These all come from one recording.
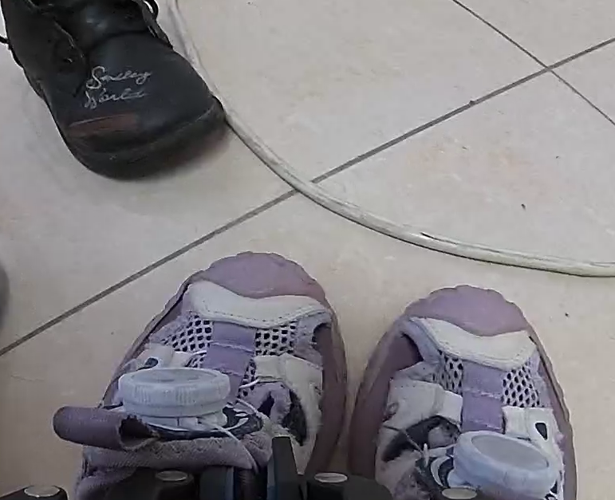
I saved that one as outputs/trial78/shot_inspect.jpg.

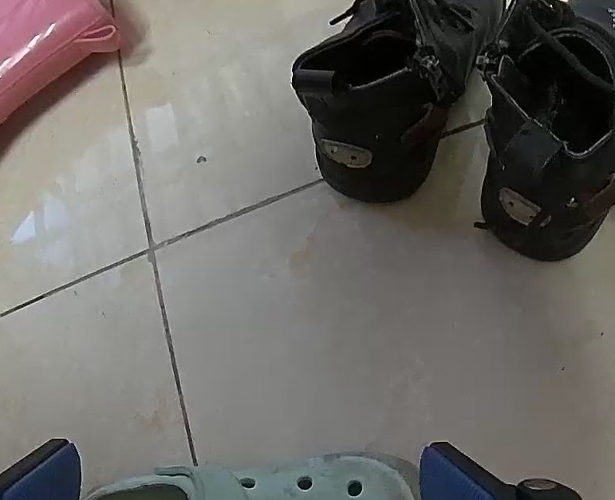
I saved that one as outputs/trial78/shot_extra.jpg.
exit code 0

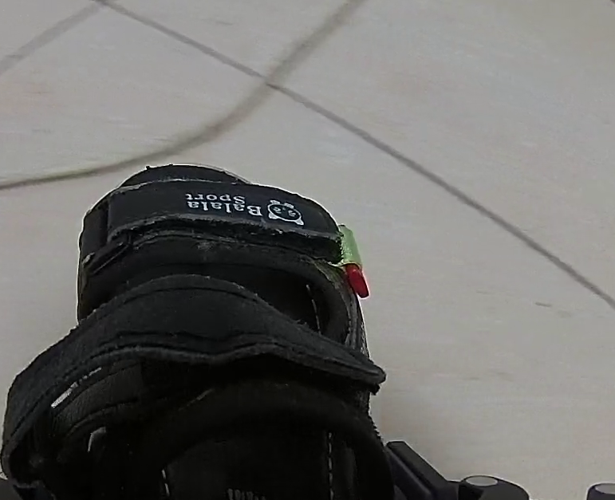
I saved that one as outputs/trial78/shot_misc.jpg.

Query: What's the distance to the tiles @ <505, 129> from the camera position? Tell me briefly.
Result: 0.336 m.
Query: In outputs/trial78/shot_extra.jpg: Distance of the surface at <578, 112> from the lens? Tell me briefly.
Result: 0.210 m or so.
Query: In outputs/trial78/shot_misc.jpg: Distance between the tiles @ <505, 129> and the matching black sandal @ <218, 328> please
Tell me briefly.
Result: ~0.289 m
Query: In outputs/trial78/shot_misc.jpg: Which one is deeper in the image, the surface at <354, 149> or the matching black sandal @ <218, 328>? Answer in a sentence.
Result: The surface at <354, 149> is farther.
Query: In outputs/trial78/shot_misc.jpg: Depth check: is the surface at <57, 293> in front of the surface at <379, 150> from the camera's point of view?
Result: Yes.
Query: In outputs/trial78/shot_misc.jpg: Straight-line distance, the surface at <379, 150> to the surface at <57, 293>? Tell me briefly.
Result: Looks like 0.175 m.
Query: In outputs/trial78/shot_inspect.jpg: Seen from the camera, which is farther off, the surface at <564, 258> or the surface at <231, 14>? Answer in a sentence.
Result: The surface at <231, 14> is more distant.
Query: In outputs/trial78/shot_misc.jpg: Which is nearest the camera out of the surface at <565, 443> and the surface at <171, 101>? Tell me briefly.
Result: The surface at <565, 443>, by the look of it.
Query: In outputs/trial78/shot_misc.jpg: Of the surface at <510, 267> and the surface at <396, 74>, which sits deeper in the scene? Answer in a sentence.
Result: The surface at <396, 74> is more distant.
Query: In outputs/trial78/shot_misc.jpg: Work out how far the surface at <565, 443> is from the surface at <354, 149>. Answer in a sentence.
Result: I get 0.177 m.
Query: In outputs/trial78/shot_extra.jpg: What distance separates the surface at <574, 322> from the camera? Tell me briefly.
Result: 0.250 m.
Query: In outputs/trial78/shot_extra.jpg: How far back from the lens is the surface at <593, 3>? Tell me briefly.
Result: Approximately 0.265 m.
